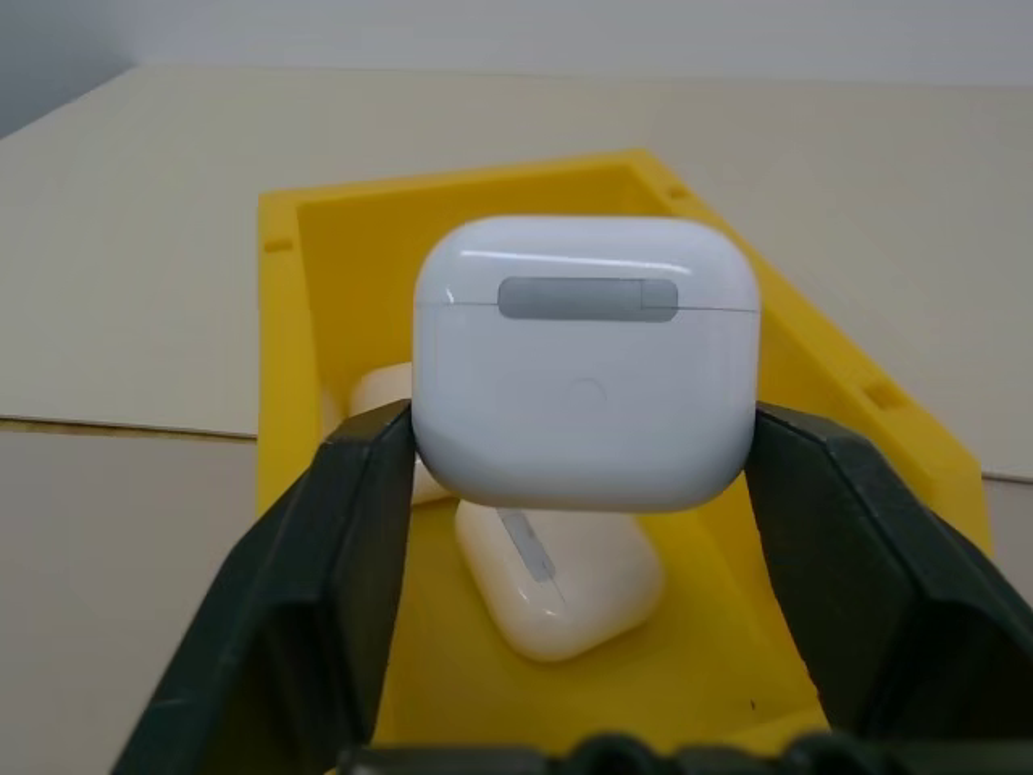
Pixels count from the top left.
> I'm curious how wide the white case is.
Approx. 0.050 m.
> Tell me the distance between the camera and the yellow bin.
Approx. 0.142 m.
> I'm wondering how far the white case is from the yellow bin.
Approx. 0.078 m.
